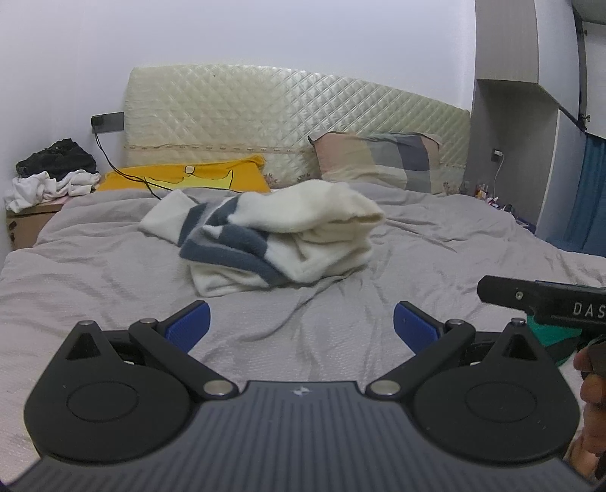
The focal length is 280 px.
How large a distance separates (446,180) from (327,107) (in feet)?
2.561

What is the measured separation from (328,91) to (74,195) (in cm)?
112.5

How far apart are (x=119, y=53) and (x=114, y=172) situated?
0.587m

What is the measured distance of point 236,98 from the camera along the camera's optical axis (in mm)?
1034

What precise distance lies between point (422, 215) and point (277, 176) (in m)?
0.625

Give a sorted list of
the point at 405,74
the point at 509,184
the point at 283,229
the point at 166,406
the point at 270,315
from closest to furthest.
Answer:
the point at 166,406 → the point at 270,315 → the point at 283,229 → the point at 405,74 → the point at 509,184

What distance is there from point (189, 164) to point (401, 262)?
89.7 cm

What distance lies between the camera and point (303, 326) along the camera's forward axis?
0.358 metres

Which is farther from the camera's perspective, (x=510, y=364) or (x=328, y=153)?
(x=328, y=153)

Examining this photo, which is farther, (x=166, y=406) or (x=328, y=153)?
(x=328, y=153)

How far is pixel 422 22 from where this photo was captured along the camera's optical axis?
3.656 ft

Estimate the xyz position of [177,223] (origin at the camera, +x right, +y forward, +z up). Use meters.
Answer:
(-0.281, 0.596, 0.036)

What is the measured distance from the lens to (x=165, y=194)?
717mm

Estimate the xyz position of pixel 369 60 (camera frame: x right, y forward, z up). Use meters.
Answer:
(0.336, 1.144, 0.873)

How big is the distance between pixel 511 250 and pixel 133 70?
5.088 ft

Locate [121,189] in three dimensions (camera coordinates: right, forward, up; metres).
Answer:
(-0.575, 0.761, 0.159)

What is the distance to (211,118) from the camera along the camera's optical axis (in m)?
1.035

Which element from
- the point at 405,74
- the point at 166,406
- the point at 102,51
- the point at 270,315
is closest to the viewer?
the point at 166,406

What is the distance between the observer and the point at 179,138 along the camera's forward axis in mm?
1028

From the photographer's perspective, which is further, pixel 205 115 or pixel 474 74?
pixel 474 74

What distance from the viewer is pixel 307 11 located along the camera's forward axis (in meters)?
0.991

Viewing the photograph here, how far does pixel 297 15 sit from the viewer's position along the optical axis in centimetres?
99.0

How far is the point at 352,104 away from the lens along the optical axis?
1140 millimetres
